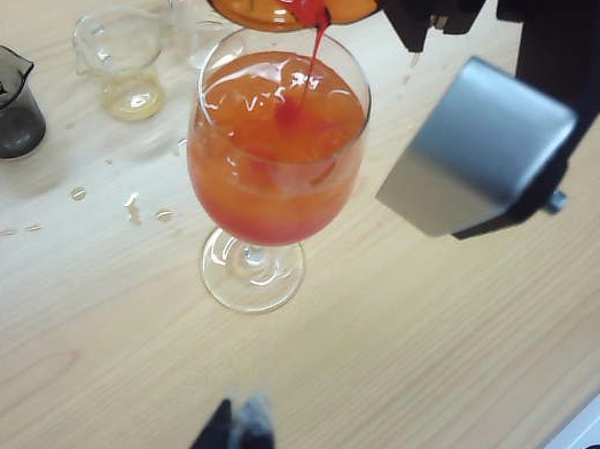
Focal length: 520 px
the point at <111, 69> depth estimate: 41.4 centimetres.
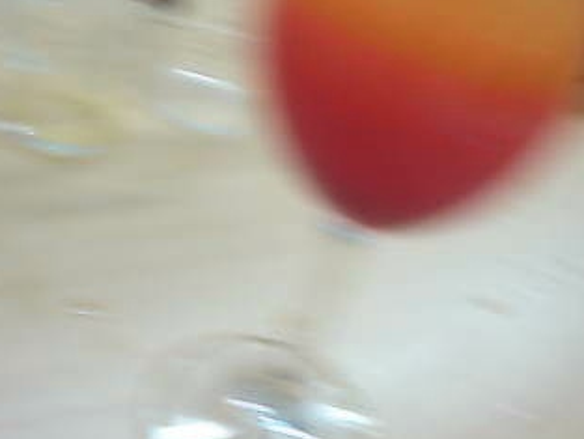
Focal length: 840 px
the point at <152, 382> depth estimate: 27.5 centimetres.
